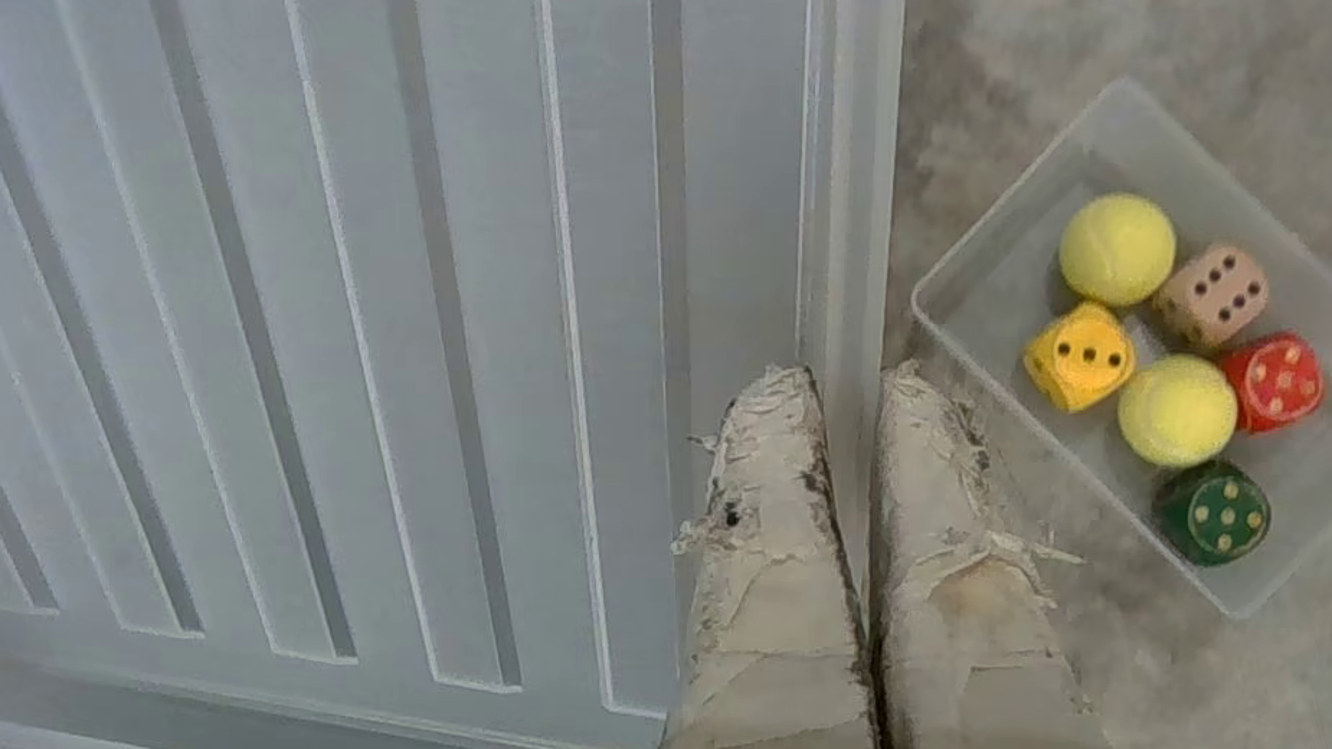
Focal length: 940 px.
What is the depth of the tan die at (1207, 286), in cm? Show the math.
Real span ≈ 4.9 cm
Opposite edges: (1186, 262), (1244, 329)
Span in the image = √((1244 - 1186)² + (329 - 262)²) = 89 px
Distance from the camera = focal length × real span / span in the image = 940 × 4.9 / 89 = 51.8 cm
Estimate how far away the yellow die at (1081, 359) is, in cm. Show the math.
Real span ≈ 5.2 cm
Opposite edges: (1056, 323), (1107, 397)
Span in the image = √((1107 - 1056)² + (397 - 323)²) = 90 px
Distance from the camera = focal length × real span / span in the image = 940 × 5.2 / 90 = 54.3 cm
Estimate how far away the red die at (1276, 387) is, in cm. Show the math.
Real span ≈ 5.1 cm
Opposite edges: (1259, 338), (1290, 424)
Span in the image = √((1290 - 1259)² + (424 - 338)²) = 91 px
Distance from the camera = focal length × real span / span in the image = 940 × 5.1 / 91 = 52.7 cm
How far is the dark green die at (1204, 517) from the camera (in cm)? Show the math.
Real span ≈ 6.2 cm
Opposite edges: (1160, 535), (1265, 493)
Span in the image = √((1265 - 1160)² + (535 - 493)²) = 113 px
Distance from the camera = focal length × real span / span in the image = 940 × 6.2 / 113 = 51.6 cm
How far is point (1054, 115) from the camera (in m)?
0.575
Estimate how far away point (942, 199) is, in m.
0.580
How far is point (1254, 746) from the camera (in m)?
0.583
